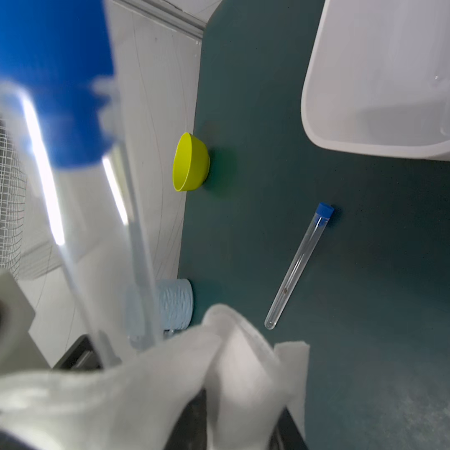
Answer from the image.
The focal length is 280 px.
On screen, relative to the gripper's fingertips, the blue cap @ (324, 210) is higher.
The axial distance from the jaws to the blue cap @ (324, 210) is 20.5 cm.
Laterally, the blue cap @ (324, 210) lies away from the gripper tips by 9.5 cm right.
